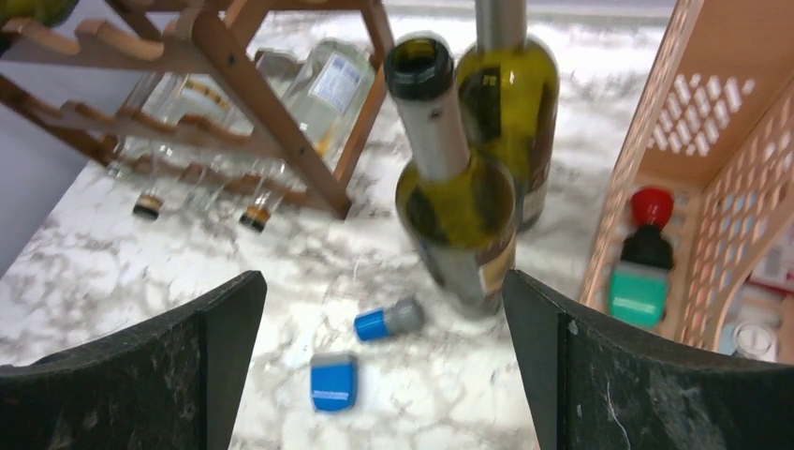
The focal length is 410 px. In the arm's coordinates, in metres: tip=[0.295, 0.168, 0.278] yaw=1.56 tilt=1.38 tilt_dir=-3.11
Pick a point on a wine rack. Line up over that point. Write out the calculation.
Wine rack: pixel (199, 46)
Spot straight below the gripper: (466, 382)
Gap right in the image ≈ -0.128 m
Gap up in the image ≈ 0.176 m
Image right, in the arm's axes = (cos(yaw), sin(yaw)) = (cos(1.56), sin(1.56)) = (0.011, 1.000)
Image up, in the arm's axes = (-sin(yaw), cos(yaw)) = (-1.000, 0.011)
Move = gap right · image right + gap up · image up = -0.128 · (0.011, 1.000) + 0.176 · (-1.000, 0.011) = (-0.177, -0.126) m
New position = tip + move = (0.295, 0.168) + (-0.177, -0.126) = (0.118, 0.042) m
Distance to move = √((-0.177)² + (-0.126)²) = 0.217 m
Lined up to begin with (within 0.02 m)? 0.217 ≥ 0.02, so no
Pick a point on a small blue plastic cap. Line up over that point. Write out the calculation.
Small blue plastic cap: pixel (334, 366)
Spot straight below the gripper: (466, 382)
Gap right in the image ≈ -0.122 m
Gap up in the image ≈ 0.017 m
Image right, in the arm's axes = (cos(yaw), sin(yaw)) = (cos(1.56), sin(1.56)) = (0.011, 1.000)
Image up, in the arm's axes = (-sin(yaw), cos(yaw)) = (-1.000, 0.011)
Move = gap right · image right + gap up · image up = -0.122 · (0.011, 1.000) + 0.017 · (-1.000, 0.011) = (-0.018, -0.122) m
New position = tip + move = (0.295, 0.168) + (-0.018, -0.122) = (0.277, 0.046) m
Distance to move = √((-0.018)² + (-0.122)²) = 0.123 m
Lined up to begin with (within 0.02 m)? 0.123 ≥ 0.02, so no
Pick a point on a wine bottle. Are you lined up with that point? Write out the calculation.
Wine bottle: pixel (456, 194)
Spot straight below the gripper: (466, 382)
Gap right in the image ≈ 0.024 m, ignoring height (the point only appears left of the landing spot because of the viewpoint)
Gap up in the image ≈ 0.067 m
Image right, in the arm's axes = (cos(yaw), sin(yaw)) = (cos(1.56), sin(1.56)) = (0.011, 1.000)
Image up, in the arm's axes = (-sin(yaw), cos(yaw)) = (-1.000, 0.011)
Move = gap right · image right + gap up · image up = 0.024 · (0.011, 1.000) + 0.067 · (-1.000, 0.011) = (-0.067, 0.025) m
New position = tip + move = (0.295, 0.168) + (-0.067, 0.025) = (0.228, 0.193) m
Distance to move = √((-0.067)² + 0.025²) = 0.072 m
Lined up (within 0.02 m)? 0.072 ≥ 0.02, so no
